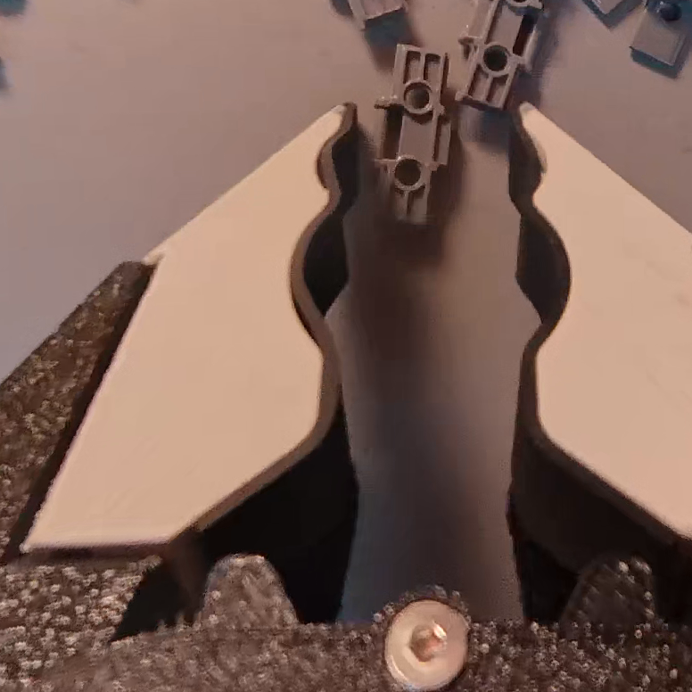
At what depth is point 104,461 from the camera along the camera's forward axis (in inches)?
3.05

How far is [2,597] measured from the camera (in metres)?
0.069

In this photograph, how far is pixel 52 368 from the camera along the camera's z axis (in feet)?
0.284

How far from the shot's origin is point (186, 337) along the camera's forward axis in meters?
0.089

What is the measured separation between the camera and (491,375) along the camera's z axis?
156 mm

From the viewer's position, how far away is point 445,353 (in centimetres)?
15.6
